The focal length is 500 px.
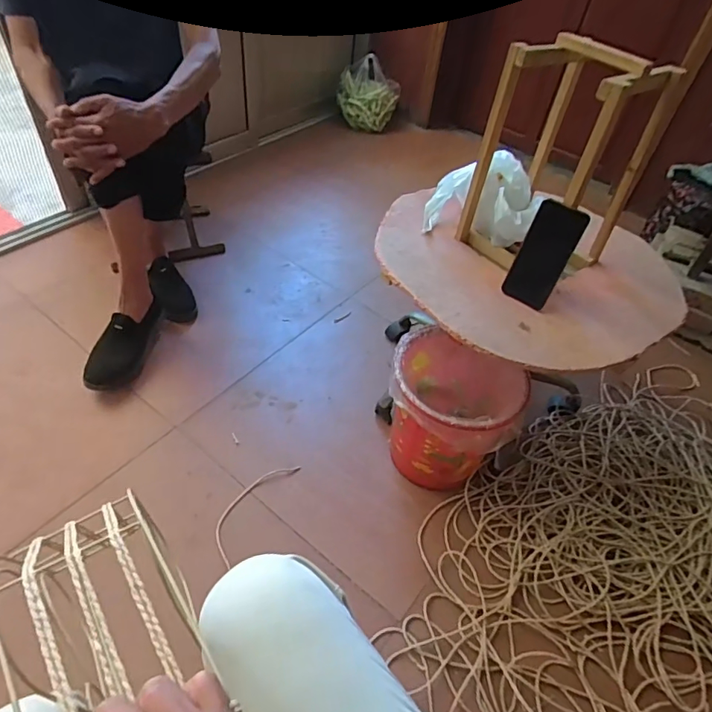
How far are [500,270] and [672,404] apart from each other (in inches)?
24.55

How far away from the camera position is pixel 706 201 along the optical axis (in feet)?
4.476

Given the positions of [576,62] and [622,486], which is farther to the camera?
[622,486]

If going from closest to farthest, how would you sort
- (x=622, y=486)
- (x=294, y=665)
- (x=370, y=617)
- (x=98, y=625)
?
(x=98, y=625), (x=294, y=665), (x=370, y=617), (x=622, y=486)

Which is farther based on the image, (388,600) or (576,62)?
(388,600)

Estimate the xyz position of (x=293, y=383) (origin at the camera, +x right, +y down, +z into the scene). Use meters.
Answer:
(-0.146, 0.066, 1.179)

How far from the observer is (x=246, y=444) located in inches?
41.68

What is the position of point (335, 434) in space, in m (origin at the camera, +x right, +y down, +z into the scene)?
(-0.044, 0.170, 1.089)

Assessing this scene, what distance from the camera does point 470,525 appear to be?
3.187 ft

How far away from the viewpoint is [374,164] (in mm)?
2056

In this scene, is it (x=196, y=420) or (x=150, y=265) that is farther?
(x=150, y=265)

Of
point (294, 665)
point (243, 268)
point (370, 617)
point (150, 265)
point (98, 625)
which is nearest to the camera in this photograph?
point (98, 625)

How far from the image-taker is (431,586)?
897 mm

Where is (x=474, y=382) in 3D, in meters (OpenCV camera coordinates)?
(0.240, 0.053, 1.013)

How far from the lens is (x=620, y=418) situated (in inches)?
44.27

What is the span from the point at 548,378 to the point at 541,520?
0.312 m

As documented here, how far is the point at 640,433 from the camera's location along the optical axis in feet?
3.598

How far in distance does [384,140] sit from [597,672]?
1883mm

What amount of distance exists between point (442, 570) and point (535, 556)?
17.5 cm

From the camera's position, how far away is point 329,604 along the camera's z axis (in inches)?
16.96

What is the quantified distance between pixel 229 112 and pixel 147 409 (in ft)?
3.649

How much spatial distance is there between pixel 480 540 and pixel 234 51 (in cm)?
160.1

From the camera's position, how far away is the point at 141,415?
1090 mm
